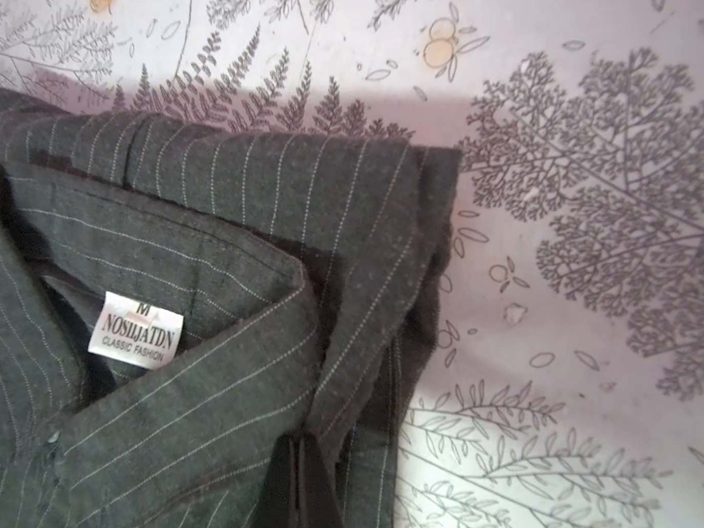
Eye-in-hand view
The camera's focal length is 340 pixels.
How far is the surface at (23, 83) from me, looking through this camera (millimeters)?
approx. 185 mm
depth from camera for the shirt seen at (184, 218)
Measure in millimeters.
approx. 123 mm
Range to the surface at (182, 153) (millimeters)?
approx. 125 mm
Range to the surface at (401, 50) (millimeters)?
approx. 135 mm
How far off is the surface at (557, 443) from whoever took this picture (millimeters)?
approx. 126 mm
